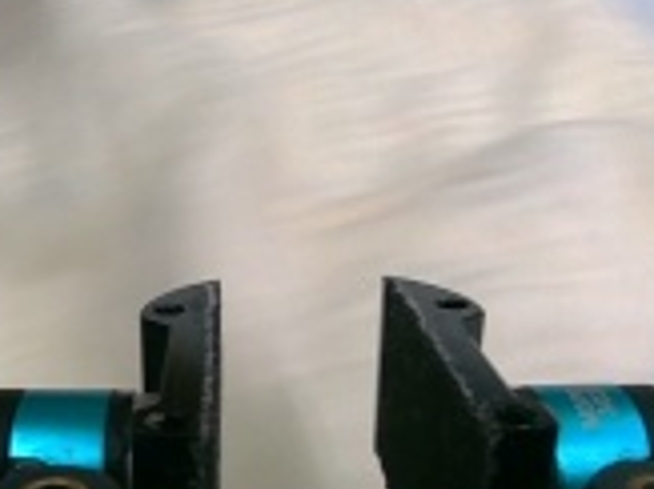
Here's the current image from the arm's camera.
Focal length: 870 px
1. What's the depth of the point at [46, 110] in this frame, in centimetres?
It's about 26.1 cm away.
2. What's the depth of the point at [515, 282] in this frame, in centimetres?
It's about 21.7 cm away.
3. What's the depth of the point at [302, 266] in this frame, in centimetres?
It's about 22.0 cm away.
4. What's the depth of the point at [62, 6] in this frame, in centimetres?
It's about 30.0 cm away.
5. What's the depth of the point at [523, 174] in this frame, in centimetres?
It's about 24.3 cm away.
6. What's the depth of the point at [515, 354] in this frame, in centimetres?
It's about 20.3 cm away.
